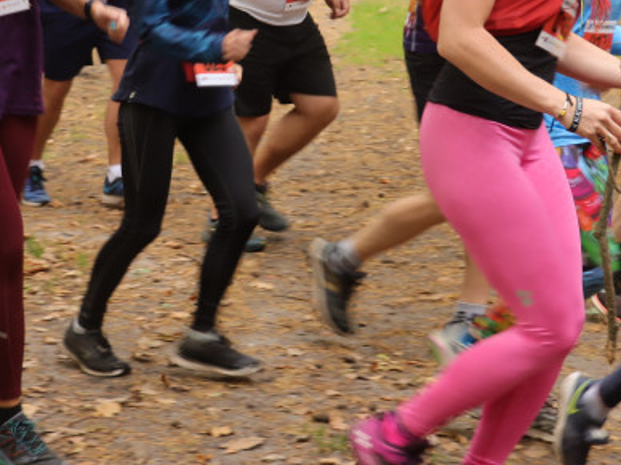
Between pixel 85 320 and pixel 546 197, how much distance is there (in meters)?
2.44

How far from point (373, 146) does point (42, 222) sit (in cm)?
350

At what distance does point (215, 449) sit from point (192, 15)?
5.61ft

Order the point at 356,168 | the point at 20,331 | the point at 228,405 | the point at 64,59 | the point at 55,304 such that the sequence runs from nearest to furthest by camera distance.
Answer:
the point at 20,331, the point at 228,405, the point at 55,304, the point at 64,59, the point at 356,168

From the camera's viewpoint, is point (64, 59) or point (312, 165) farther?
point (312, 165)

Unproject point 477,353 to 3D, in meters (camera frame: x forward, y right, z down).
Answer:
(4.24, 0.50, 0.36)

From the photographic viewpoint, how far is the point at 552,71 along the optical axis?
4291mm

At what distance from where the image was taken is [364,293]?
290 inches

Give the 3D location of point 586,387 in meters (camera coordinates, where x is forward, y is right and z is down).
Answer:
(4.98, 0.96, 0.54)

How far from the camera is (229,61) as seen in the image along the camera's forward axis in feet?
18.0

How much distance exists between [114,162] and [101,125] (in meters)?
3.09

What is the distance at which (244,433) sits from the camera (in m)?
5.51

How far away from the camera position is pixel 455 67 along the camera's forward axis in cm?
414

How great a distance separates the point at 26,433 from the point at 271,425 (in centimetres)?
100

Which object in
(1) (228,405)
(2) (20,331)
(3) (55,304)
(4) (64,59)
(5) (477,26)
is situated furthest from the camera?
(4) (64,59)

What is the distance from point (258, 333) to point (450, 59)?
2.80 metres

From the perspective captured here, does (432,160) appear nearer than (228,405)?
Yes

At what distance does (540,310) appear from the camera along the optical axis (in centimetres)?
414

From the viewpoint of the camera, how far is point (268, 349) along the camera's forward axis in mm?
6393

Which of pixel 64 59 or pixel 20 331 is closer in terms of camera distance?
pixel 20 331

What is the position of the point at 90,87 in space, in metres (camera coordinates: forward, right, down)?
(13.92, -2.13, -1.42)

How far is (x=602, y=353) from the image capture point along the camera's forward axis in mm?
6557

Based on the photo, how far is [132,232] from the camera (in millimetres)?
5701
